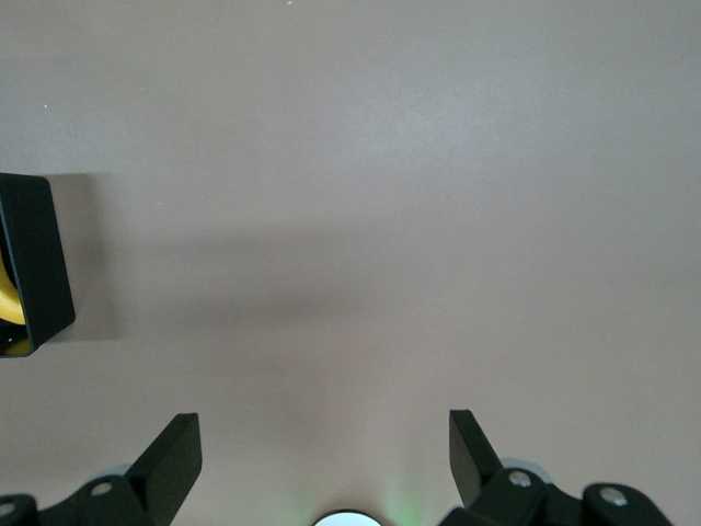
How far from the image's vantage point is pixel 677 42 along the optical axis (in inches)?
21.58

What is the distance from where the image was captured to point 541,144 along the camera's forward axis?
58.1 cm

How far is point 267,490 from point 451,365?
379 millimetres

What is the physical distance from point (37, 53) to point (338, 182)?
0.444 m

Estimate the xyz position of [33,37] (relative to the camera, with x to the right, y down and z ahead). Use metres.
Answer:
(-0.431, -0.306, 0.568)

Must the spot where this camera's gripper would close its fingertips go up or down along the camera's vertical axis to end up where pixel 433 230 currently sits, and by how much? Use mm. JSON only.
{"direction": "up", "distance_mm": 109}

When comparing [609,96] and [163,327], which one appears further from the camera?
[163,327]

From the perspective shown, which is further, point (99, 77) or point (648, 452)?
point (648, 452)

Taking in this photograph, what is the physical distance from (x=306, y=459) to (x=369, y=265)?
345 mm

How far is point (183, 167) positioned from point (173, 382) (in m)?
0.339

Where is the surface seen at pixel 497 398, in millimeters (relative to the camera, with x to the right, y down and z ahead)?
(228, 210, 665)

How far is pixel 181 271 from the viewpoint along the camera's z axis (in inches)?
24.96

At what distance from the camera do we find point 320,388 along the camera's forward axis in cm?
67.0

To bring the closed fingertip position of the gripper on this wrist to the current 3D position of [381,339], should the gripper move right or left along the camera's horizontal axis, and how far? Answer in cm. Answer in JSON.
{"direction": "right", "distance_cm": 5.4}

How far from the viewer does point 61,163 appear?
23.73 inches

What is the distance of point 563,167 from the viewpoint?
586 mm

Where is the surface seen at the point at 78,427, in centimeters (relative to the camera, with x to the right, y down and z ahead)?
(-45.7, 27.1, 69.7)

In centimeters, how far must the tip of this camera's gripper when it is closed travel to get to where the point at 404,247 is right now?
46.9

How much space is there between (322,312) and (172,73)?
394 mm

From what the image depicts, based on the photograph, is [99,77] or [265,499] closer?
[99,77]

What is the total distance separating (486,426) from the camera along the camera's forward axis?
677 millimetres

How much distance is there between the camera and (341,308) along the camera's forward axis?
640 millimetres

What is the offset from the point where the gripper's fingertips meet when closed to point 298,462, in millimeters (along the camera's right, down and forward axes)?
(-80, 270, 537)

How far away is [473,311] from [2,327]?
26.87 inches

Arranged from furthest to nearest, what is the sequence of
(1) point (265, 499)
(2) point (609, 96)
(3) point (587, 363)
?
(1) point (265, 499) → (3) point (587, 363) → (2) point (609, 96)

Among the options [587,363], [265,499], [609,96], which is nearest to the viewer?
[609,96]

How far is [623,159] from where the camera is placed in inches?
22.90
